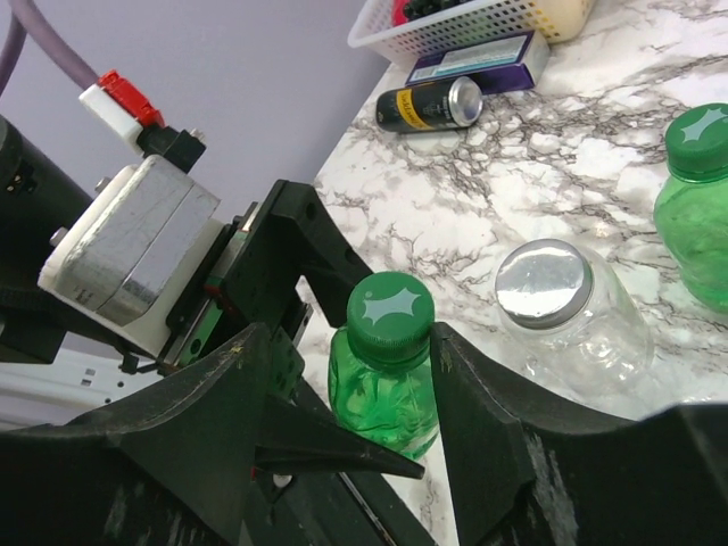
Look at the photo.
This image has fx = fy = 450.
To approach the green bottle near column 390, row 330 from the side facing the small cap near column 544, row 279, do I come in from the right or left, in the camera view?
right
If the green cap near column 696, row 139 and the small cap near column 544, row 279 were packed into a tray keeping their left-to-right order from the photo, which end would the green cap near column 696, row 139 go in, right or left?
right
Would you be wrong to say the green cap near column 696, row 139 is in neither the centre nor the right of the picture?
yes
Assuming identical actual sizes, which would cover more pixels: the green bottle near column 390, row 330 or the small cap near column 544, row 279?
the green bottle
